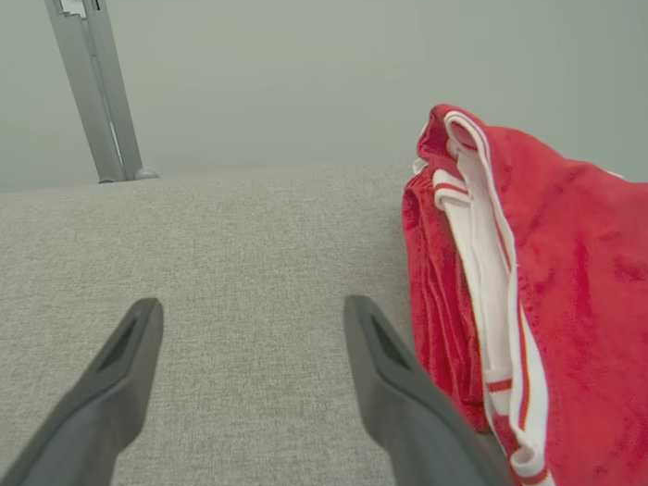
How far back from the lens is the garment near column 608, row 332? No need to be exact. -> 20 cm.
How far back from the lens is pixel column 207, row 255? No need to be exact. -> 29 cm.
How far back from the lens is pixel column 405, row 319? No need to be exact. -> 25 cm.
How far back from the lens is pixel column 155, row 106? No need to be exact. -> 66 cm.
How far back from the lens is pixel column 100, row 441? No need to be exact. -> 7 cm.
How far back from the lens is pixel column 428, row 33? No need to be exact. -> 68 cm.
